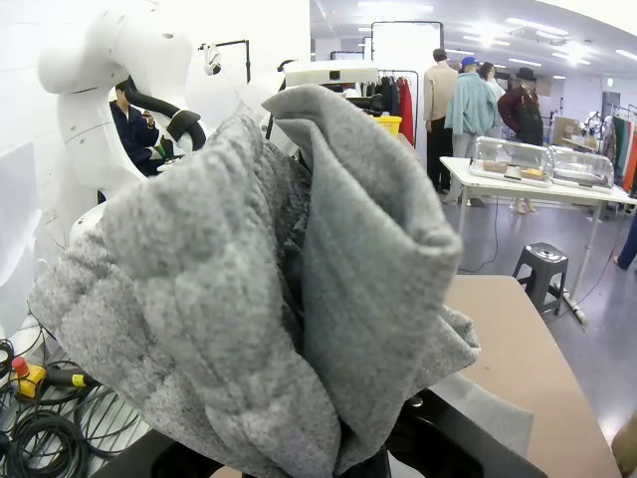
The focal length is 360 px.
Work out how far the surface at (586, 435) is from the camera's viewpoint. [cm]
37.3 centimeters or so.
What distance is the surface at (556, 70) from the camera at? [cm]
449.5 centimeters or so.
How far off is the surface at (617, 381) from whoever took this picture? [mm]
Around 1364 millimeters.
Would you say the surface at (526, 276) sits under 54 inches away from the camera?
Nope
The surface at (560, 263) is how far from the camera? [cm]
I'd say 181.4 centimeters.
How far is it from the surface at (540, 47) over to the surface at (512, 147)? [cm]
Looks like 447.7 centimeters.
